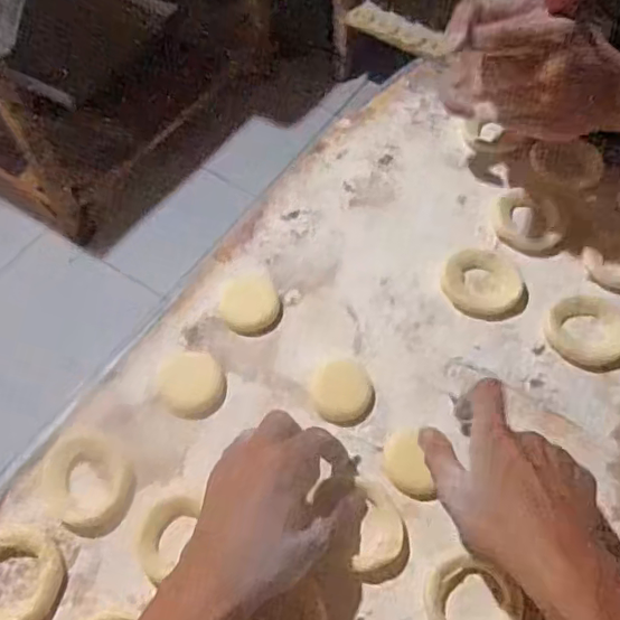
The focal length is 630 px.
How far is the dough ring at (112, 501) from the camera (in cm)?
42.9
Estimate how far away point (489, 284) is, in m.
0.508
